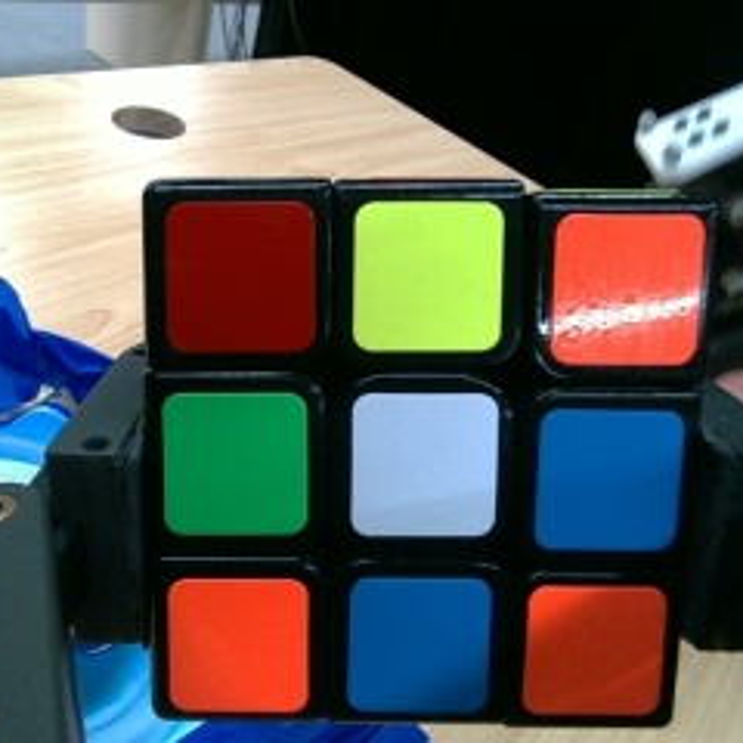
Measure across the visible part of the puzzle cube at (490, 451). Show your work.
Physical span ≈ 5.7 cm
Opposite edges: (147, 451), (688, 451)
Span in pixels = 688 - 147 = 541 px
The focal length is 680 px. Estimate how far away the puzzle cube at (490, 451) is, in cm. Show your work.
Distance = focal length * physical span / span in pixels = 680 * 5.7 / 541 = 7.2 cm
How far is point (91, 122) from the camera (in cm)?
43.8
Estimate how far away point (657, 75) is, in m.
0.991
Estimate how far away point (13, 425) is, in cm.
21.0
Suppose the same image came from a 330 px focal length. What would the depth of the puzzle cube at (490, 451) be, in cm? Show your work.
Distance = focal length * physical span / span in pixels = 330 * 5.7 / 541 = 3.5 cm
